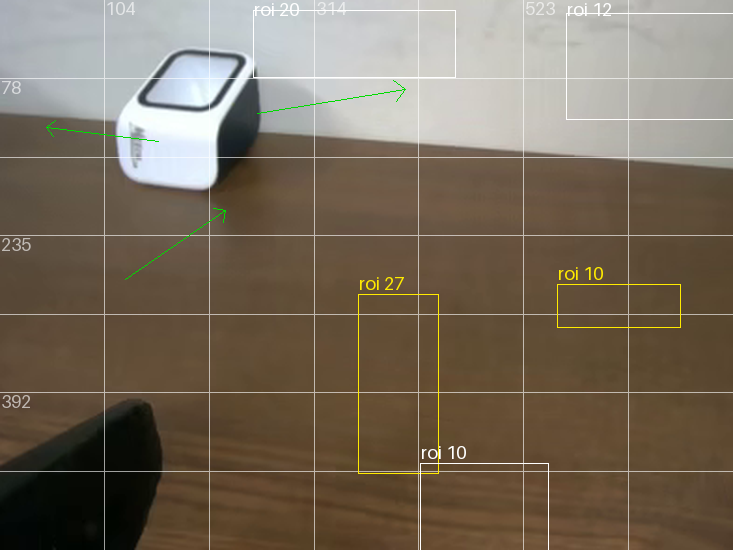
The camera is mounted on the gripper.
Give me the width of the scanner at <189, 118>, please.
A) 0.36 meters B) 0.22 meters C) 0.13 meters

C) 0.13 meters

